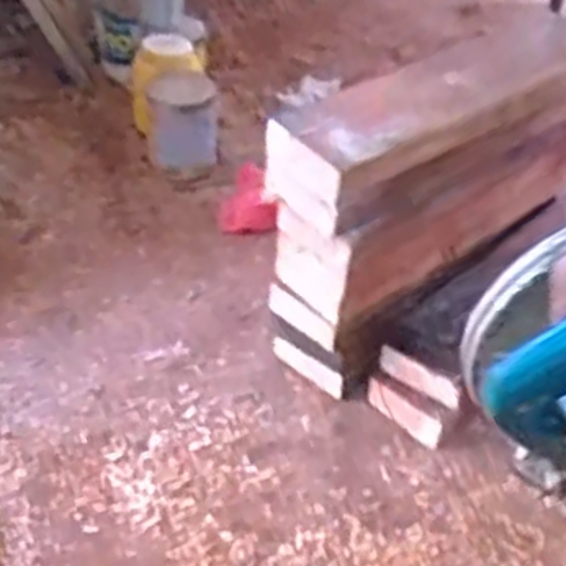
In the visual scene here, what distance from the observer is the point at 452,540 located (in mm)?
1511

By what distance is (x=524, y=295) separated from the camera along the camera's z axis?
636mm

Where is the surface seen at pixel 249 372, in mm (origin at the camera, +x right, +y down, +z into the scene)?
(-61, 162, 1775)

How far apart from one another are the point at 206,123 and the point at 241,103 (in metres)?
0.166

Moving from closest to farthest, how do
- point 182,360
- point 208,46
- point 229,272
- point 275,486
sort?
point 275,486 < point 182,360 < point 229,272 < point 208,46

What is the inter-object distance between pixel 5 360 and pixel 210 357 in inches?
14.83

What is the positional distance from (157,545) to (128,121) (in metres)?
1.283

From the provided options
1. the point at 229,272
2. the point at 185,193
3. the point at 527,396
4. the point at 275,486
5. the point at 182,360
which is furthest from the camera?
the point at 185,193

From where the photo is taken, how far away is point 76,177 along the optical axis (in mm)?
2241

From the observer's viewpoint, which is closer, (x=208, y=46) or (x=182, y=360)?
(x=182, y=360)

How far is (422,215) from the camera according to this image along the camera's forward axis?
1.624 metres

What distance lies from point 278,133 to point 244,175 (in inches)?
31.22

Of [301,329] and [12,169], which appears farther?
[12,169]

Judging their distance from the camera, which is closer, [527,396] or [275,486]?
[527,396]

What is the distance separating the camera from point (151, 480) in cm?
161.8

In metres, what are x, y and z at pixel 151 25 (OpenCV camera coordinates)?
(-0.312, -0.613, 2.368)

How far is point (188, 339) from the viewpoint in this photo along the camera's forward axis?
1.865 meters

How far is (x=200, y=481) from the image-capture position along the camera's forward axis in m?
1.612

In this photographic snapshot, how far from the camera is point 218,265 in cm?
202.6

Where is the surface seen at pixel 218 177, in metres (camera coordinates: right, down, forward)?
(-0.147, -0.241, 2.251)

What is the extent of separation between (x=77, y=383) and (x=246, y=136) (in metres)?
0.852

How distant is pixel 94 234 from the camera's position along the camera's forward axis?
6.852 ft

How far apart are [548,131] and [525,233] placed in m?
0.209
